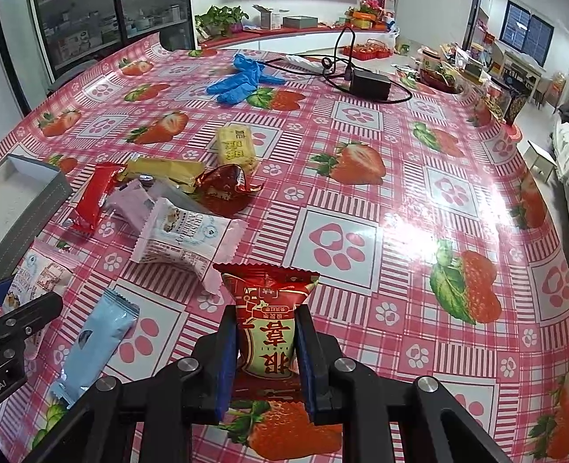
Measured from the camera, the closer of the surface at (411, 329) and the surface at (481, 246) is the surface at (411, 329).
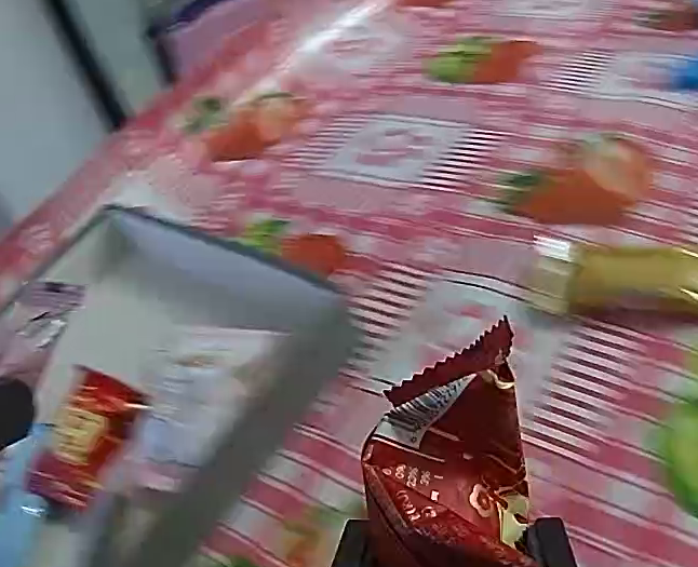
Measured from the camera, the closer of the surface at (442, 1) and the surface at (411, 559) is the surface at (411, 559).
